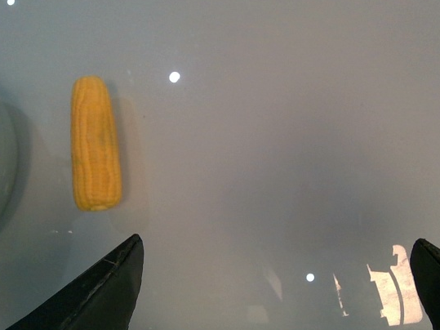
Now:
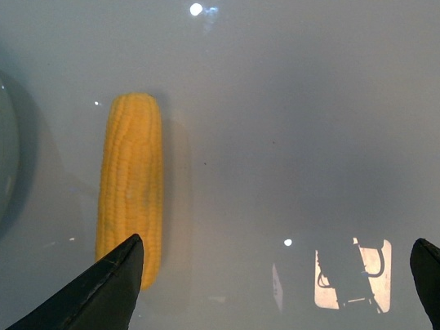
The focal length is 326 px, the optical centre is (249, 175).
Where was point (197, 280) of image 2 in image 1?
[152, 199]
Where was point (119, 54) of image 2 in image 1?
[79, 67]
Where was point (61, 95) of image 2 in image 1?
[44, 104]
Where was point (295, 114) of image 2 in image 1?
[197, 69]
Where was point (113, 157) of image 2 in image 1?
[76, 116]
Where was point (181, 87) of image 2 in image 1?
[122, 75]
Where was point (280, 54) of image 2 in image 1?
[181, 36]
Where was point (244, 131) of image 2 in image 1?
[167, 89]
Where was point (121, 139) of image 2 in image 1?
[80, 104]
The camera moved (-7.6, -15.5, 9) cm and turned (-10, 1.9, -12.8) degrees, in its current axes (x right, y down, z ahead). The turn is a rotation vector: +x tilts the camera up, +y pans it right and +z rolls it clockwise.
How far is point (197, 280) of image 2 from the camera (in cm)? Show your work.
Same point in image 1: (152, 199)
Lens distortion: small
With the camera's turn undone = (152, 199) rotated by (10, -1.9, 12.8) degrees = (143, 119)
Shift in y = 119 - 280 = -161 px
Pixels from centre = 119 - 175 = -56 px
Depth = (focal length * move down - pixels from centre * move ahead) / shift = (326 * (-15.5) - (-56) * 9) / (-161) = (-5053 - (-504)) / (-161) = -4549 / (-161) = 28.3 cm
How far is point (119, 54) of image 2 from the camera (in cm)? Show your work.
Same point in image 1: (79, 67)
Lens distortion: small
With the camera's turn undone = (79, 67) rotated by (10, -1.9, 12.8) degrees = (87, -45)
Shift in y = -45 - 54 = -99 px
Pixels from centre = -45 - 175 = -220 px
Depth = (focal length * move down - pixels from centre * move ahead) / shift = (326 * (-15.5) - (-220) * 9) / (-99) = (-5053 - (-1980)) / (-99) = -3073 / (-99) = 31.0 cm
